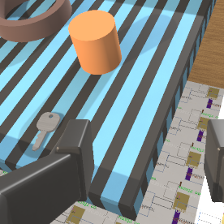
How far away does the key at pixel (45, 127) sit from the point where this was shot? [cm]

28.3 cm.

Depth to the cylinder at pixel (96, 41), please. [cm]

27.6 cm.

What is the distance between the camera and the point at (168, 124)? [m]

0.286 m.

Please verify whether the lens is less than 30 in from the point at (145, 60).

Yes.

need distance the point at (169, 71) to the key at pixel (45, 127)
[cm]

12.9 cm.

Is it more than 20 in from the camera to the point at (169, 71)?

No.

